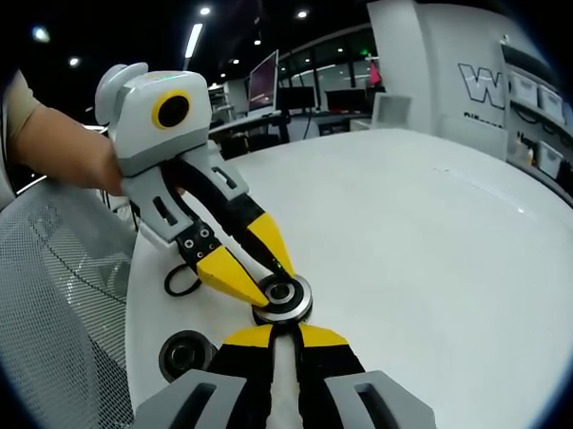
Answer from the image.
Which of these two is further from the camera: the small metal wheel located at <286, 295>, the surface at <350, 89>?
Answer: The surface at <350, 89>, I'd say.
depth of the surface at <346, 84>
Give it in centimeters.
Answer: 293.4 centimeters, roughly.
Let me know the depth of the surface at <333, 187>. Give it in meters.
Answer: It's roughly 0.307 meters from the lens.
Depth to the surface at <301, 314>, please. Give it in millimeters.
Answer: Its depth is about 115 millimeters.
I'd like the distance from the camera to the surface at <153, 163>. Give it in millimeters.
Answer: 110 millimeters, roughly.
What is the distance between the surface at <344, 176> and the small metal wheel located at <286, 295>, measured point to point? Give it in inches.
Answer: I get 10.7 inches.
